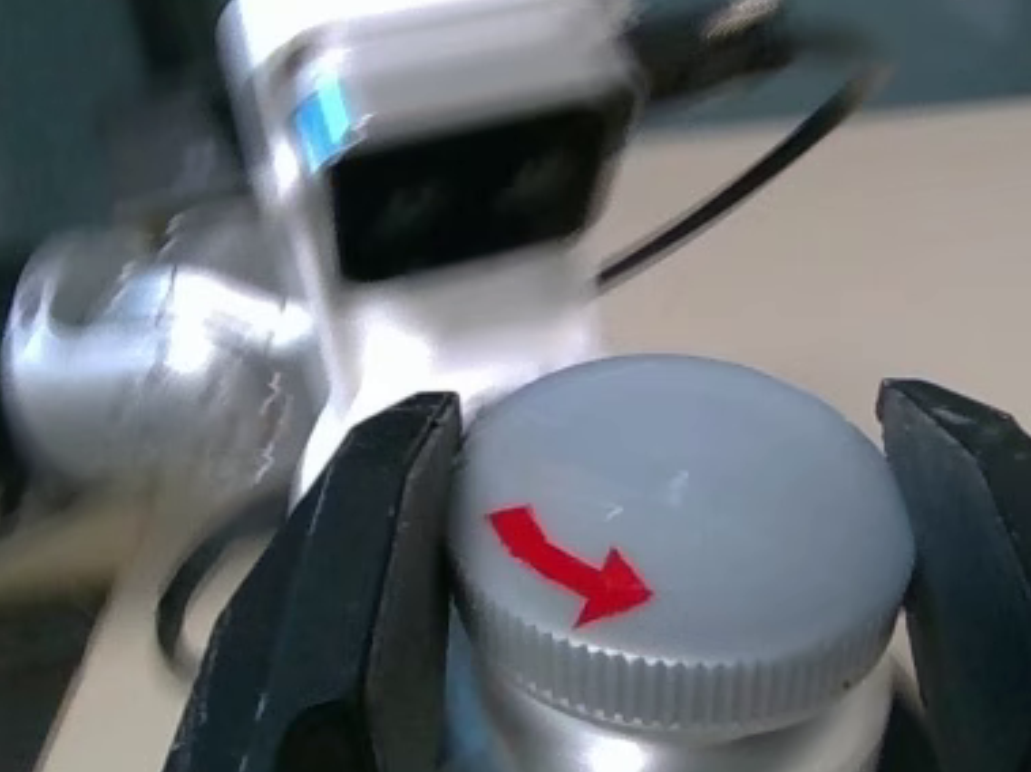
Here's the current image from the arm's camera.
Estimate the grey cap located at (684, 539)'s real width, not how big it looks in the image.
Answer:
Best guess: 4.7 centimetres.
